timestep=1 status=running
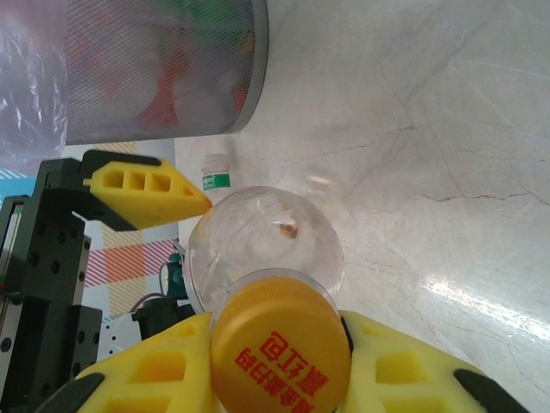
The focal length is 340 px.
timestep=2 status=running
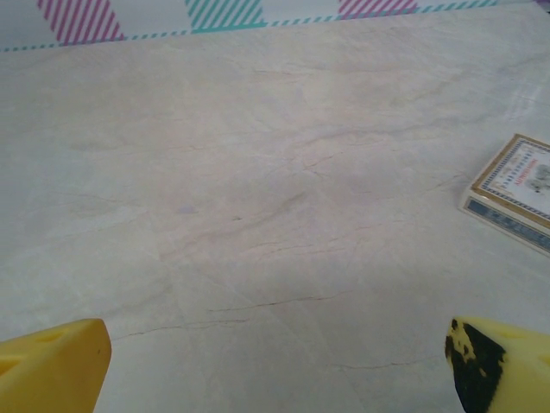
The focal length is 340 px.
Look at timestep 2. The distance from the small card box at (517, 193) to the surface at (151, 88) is 296 mm.
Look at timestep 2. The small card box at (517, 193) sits 178 mm from the camera.
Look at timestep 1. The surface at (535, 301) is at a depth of 178 mm.
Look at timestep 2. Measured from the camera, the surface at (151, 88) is 313 mm away.
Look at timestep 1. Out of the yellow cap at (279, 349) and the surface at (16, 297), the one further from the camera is the surface at (16, 297).
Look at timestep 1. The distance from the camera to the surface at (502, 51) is 180 mm.
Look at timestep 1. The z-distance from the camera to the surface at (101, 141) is 384 mm.
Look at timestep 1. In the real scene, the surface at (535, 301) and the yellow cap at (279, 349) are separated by 176 mm, point to point.
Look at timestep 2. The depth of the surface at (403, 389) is 142 mm.
